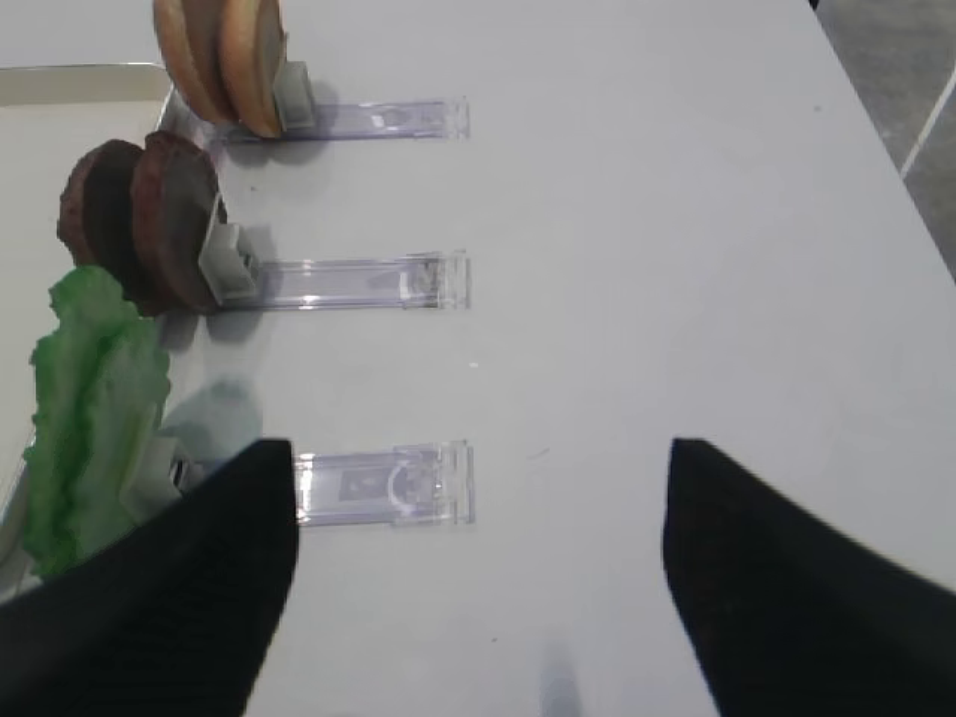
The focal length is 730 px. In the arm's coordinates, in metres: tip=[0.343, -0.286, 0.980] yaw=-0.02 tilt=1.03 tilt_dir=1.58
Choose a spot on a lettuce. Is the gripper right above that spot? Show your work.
Lettuce: at (97, 413)
Going straight down, the gripper lands at: (499, 708)
Gap right in the image ~ -0.125 m
Gap up in the image ~ 0.067 m
Image right, in the arm's axes = (cos(yaw), sin(yaw)) = (cos(-0.02), sin(-0.02)) = (1.000, -0.020)
Image up, in the arm's axes = (-sin(yaw), cos(yaw)) = (0.020, 1.000)
Move = gap right * image right + gap up * image up = -0.125 * (1.000, -0.020) + 0.067 * (0.020, 1.000) = (-0.124, 0.070) m
Goal = tip + move = (0.343, -0.286) + (-0.124, 0.070) = (0.219, -0.216) m
Length of the move = sqrt((-0.124)**2 + 0.070**2) = 0.142 m
Lined up (within 0.02 m)? 0.142 >= 0.02, so no
